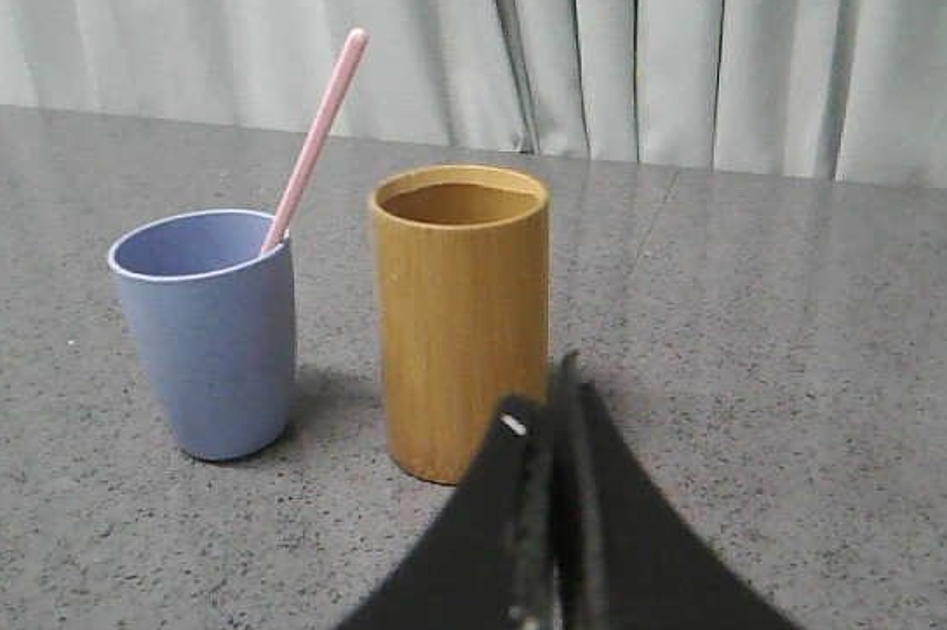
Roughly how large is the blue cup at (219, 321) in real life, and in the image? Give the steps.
Physical size ~ 12.0 cm
Opposite edges: (188, 215), (258, 450)
Size in the image = sqrt((258 - 188)**2 + (450 - 215)**2) = 245 px
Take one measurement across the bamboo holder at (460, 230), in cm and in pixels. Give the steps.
Physical size ~ 7.3 cm
Opposite edges: (380, 324), (547, 324)
Size in the image = 547 - 380 = 167 px
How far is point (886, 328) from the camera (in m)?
0.530
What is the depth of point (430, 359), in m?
0.365
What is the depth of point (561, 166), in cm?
81.5
